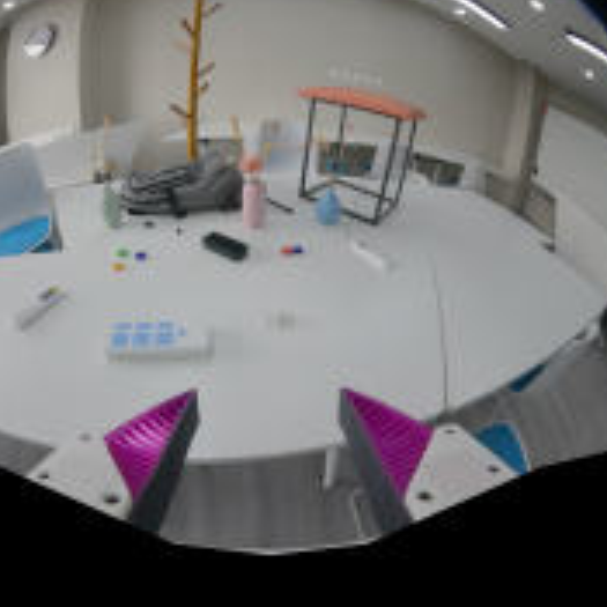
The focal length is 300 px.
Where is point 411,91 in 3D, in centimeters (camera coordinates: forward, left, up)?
(270.3, -133.0, 238.2)

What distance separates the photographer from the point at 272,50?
7.051ft

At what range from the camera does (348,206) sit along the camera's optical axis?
1.211 metres

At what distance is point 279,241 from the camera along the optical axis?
0.923 m

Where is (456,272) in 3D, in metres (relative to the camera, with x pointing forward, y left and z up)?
(0.934, -0.521, 0.096)

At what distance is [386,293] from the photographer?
0.792m

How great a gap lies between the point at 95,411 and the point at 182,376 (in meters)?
0.179

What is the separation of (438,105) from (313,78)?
1.648 meters

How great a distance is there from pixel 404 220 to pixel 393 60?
2.654 meters

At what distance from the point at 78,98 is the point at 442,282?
2983 millimetres

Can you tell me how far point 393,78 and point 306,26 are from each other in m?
1.128

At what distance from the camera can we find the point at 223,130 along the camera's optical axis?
230.5cm

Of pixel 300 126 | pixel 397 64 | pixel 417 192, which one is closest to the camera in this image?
pixel 417 192

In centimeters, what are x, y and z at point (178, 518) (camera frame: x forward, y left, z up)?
(88.0, 45.2, -86.2)

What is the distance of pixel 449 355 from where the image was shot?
643 mm

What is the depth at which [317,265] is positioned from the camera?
84.6 cm

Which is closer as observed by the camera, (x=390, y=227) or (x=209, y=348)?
(x=209, y=348)

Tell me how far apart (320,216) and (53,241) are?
112.2cm

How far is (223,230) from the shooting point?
92.7 centimetres

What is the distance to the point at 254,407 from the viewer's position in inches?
19.32

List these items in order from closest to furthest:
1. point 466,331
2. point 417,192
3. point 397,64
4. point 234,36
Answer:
point 466,331 → point 417,192 → point 234,36 → point 397,64

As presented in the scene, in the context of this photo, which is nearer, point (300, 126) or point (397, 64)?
point (300, 126)
